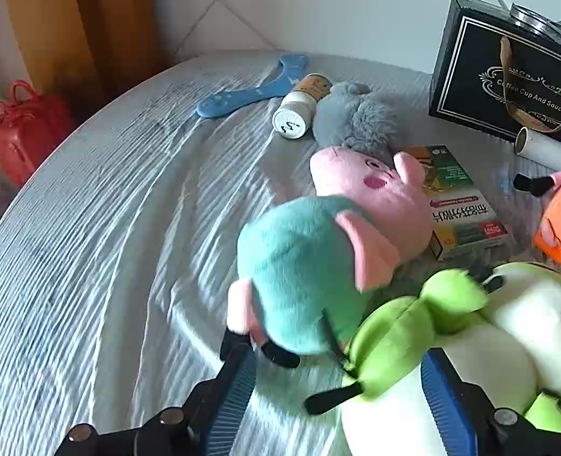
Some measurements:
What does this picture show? Plush toys, boxes and other small items lie on a table covered with a wrinkled silvery cloth, with dark gripper parts at the bottom edge.
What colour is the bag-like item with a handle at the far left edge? Red
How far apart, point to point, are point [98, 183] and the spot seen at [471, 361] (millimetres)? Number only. 444
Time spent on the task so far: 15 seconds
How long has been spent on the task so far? 15 seconds
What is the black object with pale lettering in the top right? It is a box with writing about a coffee cup on it.
